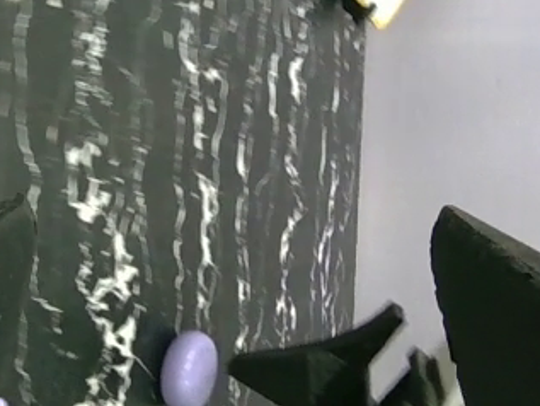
Tell me how far it is between the surface at (469, 43) and the surface at (312, 268).
Around 0.344 metres
Give me the depth of the surface at (200, 379).
Around 0.422 metres
Do you think the surface at (469, 43) or the surface at (329, 60) is closer to the camera?
The surface at (329, 60)
How much distance lies between the surface at (203, 362) and the surface at (60, 258), point to point?
Around 0.139 metres
How far away from the viewer does the surface at (312, 268) sit?
Around 0.679 metres
What distance is the surface at (280, 243) from the camera at?
Around 0.591 metres
What's the range from the camera to the surface at (203, 362)?
Around 0.424 metres
